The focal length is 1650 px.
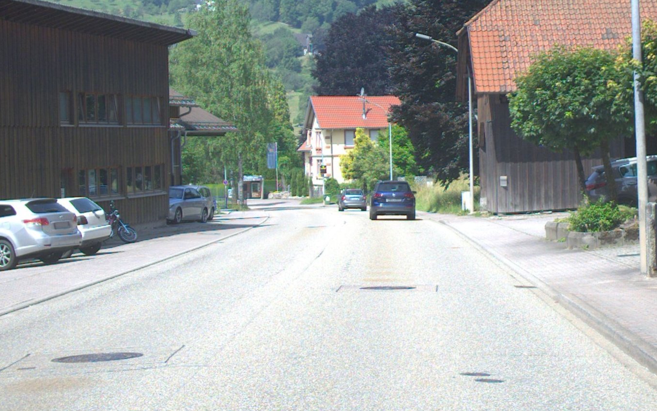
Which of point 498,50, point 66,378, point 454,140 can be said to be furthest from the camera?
point 454,140

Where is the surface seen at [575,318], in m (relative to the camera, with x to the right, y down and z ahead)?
(2.74, 1.25, 18.30)

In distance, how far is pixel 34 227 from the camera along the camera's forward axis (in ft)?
115

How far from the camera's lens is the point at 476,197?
69396 mm

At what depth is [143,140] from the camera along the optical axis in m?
56.8

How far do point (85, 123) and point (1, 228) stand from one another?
54.5ft

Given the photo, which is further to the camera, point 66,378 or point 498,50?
point 498,50

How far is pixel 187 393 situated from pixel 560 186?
163 ft

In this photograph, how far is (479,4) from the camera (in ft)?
244

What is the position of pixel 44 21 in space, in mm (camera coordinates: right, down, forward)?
(-8312, -5367, 48721)

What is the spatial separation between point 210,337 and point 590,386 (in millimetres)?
4987

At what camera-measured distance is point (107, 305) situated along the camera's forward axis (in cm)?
2200

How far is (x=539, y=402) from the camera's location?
11562mm

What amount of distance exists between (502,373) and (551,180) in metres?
47.9

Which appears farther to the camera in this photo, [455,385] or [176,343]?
[176,343]

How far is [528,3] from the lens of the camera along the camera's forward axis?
6311 centimetres

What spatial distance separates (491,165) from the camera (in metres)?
75.0

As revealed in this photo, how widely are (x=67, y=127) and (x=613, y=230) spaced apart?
892 inches

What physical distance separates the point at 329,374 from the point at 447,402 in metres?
1.91

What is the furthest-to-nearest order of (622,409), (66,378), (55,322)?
(55,322), (66,378), (622,409)

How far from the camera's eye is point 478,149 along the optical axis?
244 ft

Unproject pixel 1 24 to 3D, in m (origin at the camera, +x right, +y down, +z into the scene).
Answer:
(-9.01, -4.93, 45.78)

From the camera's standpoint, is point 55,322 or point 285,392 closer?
point 285,392
